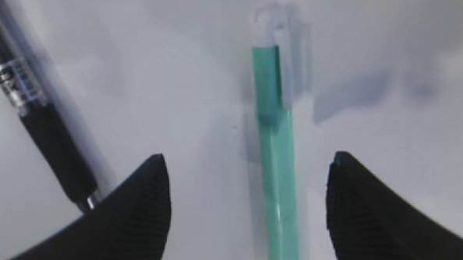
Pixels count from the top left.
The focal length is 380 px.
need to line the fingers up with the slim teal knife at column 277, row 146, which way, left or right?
Confirmed: right.
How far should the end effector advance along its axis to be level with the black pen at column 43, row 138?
About 2.4 cm.
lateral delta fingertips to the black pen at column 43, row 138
7.5 cm to the left or so.
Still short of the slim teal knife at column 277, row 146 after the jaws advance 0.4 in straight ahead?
Yes
